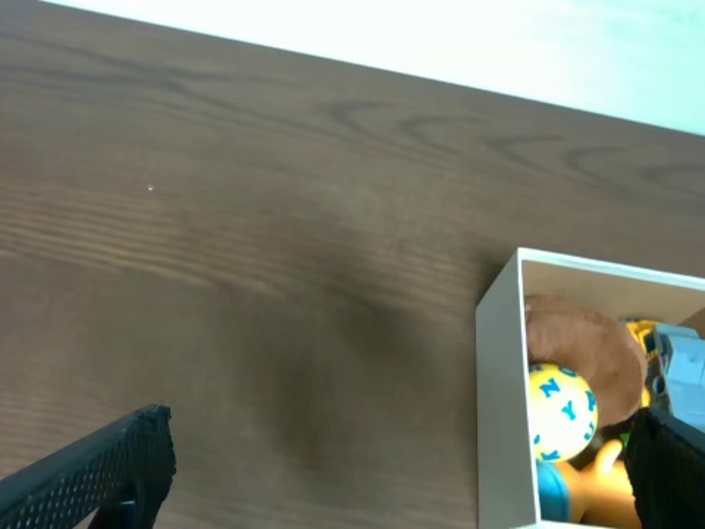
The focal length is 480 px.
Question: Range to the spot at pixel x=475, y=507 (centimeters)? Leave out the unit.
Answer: 34.0

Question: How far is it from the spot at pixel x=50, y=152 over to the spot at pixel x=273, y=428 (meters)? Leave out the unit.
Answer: 0.346

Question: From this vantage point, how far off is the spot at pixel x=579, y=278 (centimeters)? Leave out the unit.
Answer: 36.0

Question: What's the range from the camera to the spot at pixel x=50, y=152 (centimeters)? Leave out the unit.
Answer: 48.0

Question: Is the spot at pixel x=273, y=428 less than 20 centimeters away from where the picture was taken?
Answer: No.

